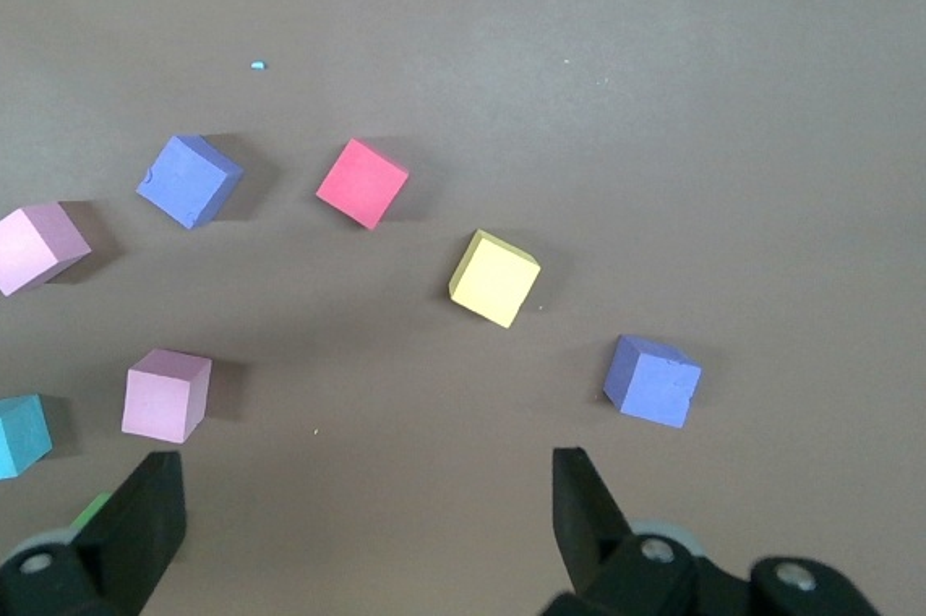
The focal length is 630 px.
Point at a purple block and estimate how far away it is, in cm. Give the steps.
Position in the image: (651, 381)
Edges: (610, 367), (693, 394)
Size in pixels = √((693 − 610)² + (394 − 367)²) = 87 px
Physical size ≈ 7.7 cm
Depth = focal length × physical size / size in pixels = 630 × 7.7 / 87 = 55.8 cm
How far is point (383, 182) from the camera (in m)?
0.544
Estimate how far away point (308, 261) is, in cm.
61.8
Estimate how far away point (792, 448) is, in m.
0.626
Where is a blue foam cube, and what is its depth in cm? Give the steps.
Position in the image: (192, 179)
Edges: (166, 213), (214, 148)
Size in pixels = √((214 − 166)² + (213 − 148)²) = 81 px
Physical size ≈ 7.3 cm
Depth = focal length × physical size / size in pixels = 630 × 7.3 / 81 = 56.8 cm
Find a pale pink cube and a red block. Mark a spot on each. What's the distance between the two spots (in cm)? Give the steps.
Pale pink cube: pixel (167, 385), depth ≈ 57.7 cm
Red block: pixel (362, 185), depth ≈ 54.5 cm
Gap across the image ≈ 25.7 cm
Depth gap = 57.7 − 54.5 = 3.2 cm
Straight-line distance = √(gap across the image² + depth gap²) = √(25.7² + 3.2²) = 25.9 cm
